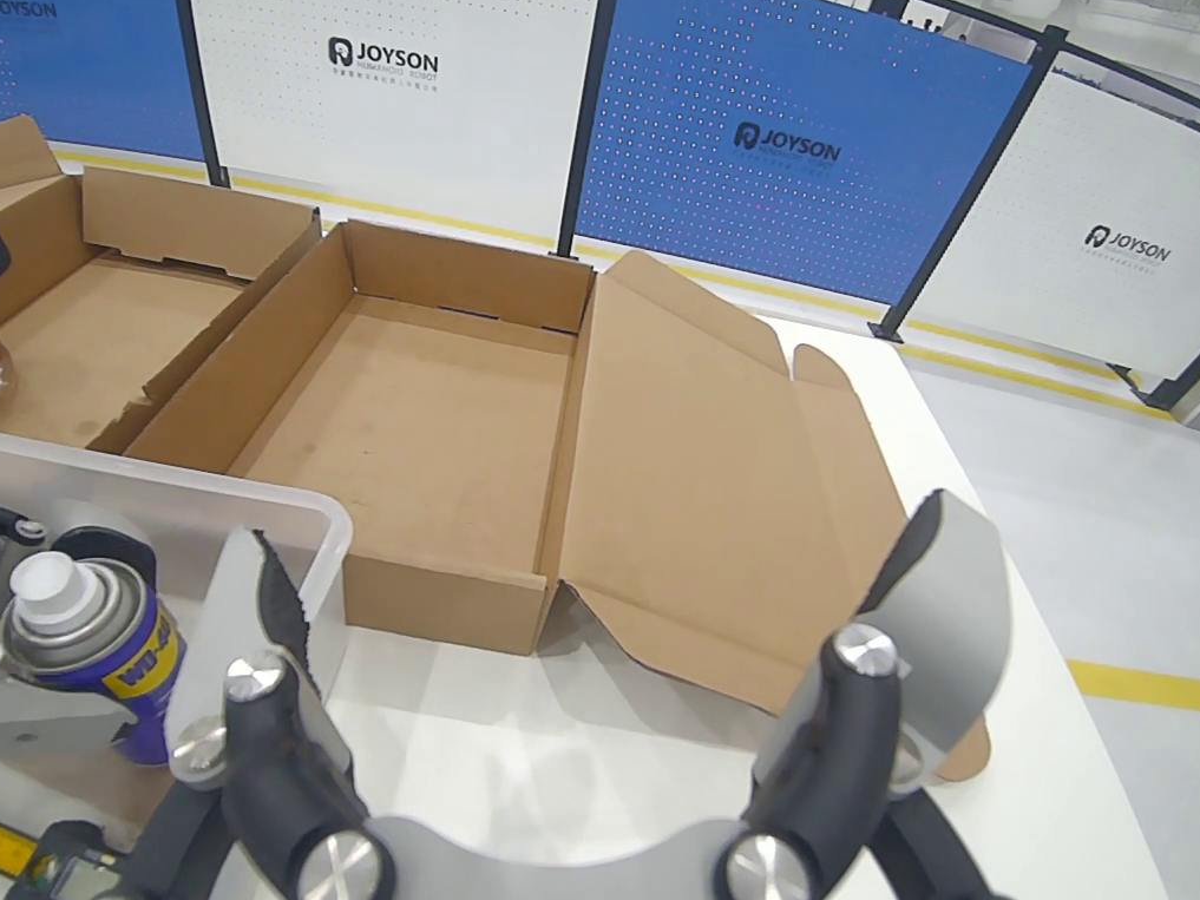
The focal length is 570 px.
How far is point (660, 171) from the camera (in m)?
2.137
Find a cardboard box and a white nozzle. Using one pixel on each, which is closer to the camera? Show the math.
Cardboard box: pixel (511, 425), depth ≈ 41.4 cm
White nozzle: pixel (60, 593), depth ≈ 16.2 cm
Compare the depths: 16.2 < 41.4
Closer to the camera: white nozzle
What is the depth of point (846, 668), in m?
0.078
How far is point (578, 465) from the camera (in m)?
0.303
